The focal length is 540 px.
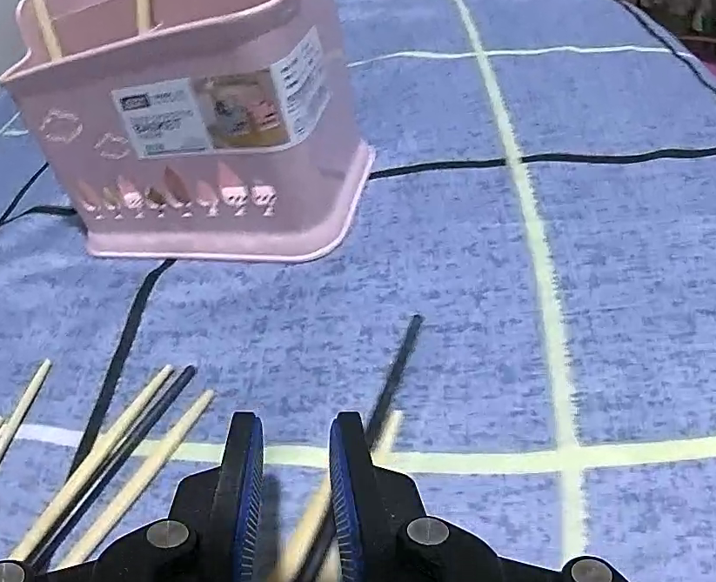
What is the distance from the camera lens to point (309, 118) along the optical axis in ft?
0.66

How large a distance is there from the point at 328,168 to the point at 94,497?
0.16 meters

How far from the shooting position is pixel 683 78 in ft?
0.98

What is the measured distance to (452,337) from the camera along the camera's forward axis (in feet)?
0.61

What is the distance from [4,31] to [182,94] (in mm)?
1198

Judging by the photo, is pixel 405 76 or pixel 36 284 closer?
pixel 36 284

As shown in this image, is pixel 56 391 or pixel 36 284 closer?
pixel 56 391

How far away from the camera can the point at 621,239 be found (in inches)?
8.02

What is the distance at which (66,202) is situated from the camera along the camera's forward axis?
306 millimetres

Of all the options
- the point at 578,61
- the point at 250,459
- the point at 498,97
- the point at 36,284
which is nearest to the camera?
the point at 250,459

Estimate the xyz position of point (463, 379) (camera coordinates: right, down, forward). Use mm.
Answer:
(35, 29, 174)

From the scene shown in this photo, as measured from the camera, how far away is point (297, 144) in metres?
0.20

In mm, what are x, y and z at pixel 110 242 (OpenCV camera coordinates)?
(-127, -26, 255)

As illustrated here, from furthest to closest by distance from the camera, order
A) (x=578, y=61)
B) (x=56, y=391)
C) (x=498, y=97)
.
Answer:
1. (x=578, y=61)
2. (x=498, y=97)
3. (x=56, y=391)

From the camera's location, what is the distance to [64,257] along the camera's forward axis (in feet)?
0.86

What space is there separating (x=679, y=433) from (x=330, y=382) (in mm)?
119

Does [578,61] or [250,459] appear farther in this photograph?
[578,61]

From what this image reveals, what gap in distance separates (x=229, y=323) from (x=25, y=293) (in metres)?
0.13

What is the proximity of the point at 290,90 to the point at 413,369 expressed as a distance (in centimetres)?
10.8

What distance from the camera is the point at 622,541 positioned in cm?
12.7

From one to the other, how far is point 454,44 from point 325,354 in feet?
0.95

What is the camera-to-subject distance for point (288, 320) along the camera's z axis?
0.670 ft

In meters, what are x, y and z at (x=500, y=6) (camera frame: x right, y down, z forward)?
(0.135, -0.254, 0.423)
